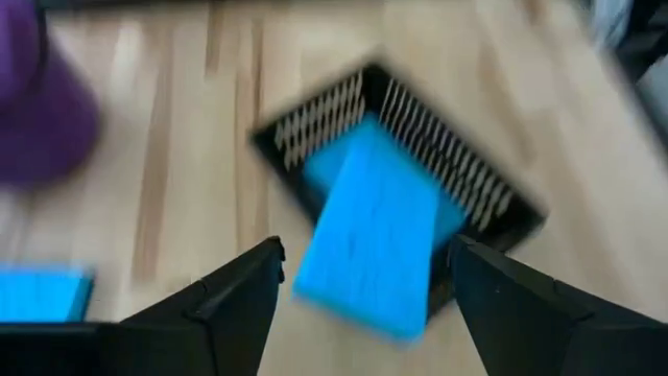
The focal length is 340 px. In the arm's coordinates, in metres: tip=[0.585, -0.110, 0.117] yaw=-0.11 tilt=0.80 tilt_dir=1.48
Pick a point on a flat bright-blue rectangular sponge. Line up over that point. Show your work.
Flat bright-blue rectangular sponge: pixel (372, 235)
Where the gripper would land: (362, 280)
Offset right in the picture ≈ 0.005 m
Offset up in the picture ≈ 0.024 m
Picture right, in the arm's axes = (cos(yaw), sin(yaw)) = (cos(-0.11), sin(-0.11)) = (0.994, -0.110)
Picture up, in the arm's axes = (-sin(yaw), cos(yaw)) = (0.110, 0.994)
Move = offset right × picture right + offset up × picture up = 0.005 × (0.994, -0.110) + 0.024 × (0.110, 0.994) = (0.008, 0.023) m
Target = tip + move = (0.585, -0.110) + (0.008, 0.023) = (0.593, -0.087) m
Distance to move = √(0.008² + 0.023²) = 0.024 m
Lined up already (within 0.02 m)? 0.024 ≥ 0.02, so no
